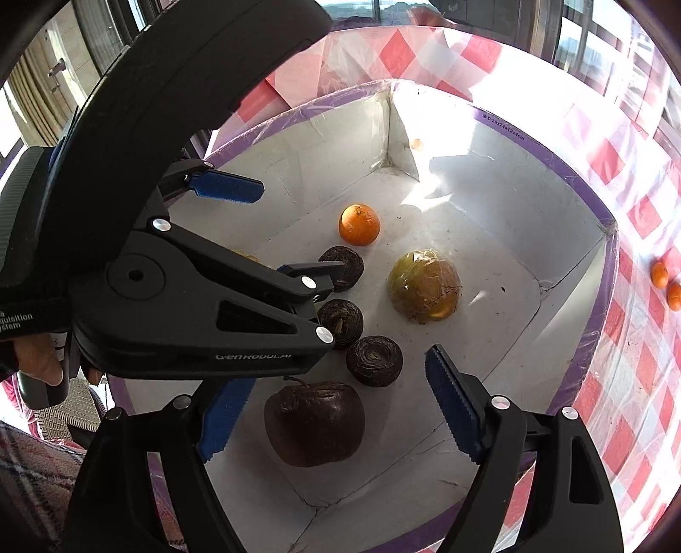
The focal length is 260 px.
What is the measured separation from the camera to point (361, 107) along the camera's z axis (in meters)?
0.212

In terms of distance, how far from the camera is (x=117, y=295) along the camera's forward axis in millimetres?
46

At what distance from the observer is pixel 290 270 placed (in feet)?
0.360

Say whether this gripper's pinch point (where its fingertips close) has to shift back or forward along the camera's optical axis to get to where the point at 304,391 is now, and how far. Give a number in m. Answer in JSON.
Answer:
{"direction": "forward", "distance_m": 0.020}

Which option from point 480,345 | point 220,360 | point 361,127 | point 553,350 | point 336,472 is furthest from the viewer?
point 361,127

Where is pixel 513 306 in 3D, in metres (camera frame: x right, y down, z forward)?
(0.159, 0.022, 0.207)

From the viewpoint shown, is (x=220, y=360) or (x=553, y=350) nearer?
(x=220, y=360)

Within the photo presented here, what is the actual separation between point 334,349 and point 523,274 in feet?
0.649

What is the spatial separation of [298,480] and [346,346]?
120 mm

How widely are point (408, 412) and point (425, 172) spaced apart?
247 mm

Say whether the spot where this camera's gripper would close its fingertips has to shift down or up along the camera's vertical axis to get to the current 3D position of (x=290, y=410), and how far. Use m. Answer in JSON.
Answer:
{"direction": "down", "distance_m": 0.038}

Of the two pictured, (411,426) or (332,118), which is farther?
(332,118)

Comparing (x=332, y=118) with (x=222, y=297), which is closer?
(x=222, y=297)

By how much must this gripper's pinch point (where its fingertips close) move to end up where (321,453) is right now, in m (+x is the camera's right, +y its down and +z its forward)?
(-0.014, 0.066, 0.004)

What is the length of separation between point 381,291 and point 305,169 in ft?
0.451

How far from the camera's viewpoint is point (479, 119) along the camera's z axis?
0.173 m

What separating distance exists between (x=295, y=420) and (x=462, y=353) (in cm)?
14.2

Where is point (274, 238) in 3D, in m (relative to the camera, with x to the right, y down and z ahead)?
(-0.073, -0.048, 0.273)

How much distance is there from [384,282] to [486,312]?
0.098 meters

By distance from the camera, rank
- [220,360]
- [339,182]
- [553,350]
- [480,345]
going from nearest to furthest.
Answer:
[220,360] → [553,350] → [480,345] → [339,182]

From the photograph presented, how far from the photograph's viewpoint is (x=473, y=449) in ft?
0.202

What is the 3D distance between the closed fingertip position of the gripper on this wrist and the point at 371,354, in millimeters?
62

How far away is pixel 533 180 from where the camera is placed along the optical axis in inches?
6.47

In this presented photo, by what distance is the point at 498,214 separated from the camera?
0.219 meters

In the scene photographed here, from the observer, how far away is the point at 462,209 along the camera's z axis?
0.840 feet

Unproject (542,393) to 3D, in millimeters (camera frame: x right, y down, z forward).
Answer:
(100, 56, 95)

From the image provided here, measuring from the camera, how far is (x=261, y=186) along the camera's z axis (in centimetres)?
17.7
